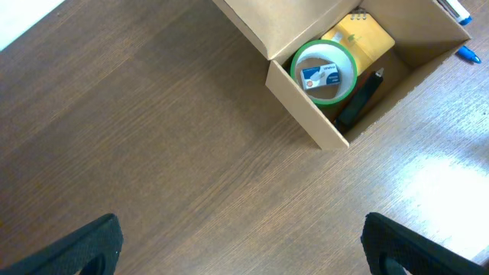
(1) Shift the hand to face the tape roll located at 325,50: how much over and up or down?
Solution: Right 11.4 cm, up 3.0 cm.
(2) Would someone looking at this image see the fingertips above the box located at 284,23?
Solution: No.
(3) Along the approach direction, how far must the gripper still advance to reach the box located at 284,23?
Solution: Around 24.6 cm.
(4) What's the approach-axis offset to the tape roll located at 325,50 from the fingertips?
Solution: Around 30.1 cm.
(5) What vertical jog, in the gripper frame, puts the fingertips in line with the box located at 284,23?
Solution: Up 6.6 cm.
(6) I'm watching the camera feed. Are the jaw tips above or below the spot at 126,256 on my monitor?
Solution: Above.
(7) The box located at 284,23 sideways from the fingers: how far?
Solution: Right 4.6 cm.
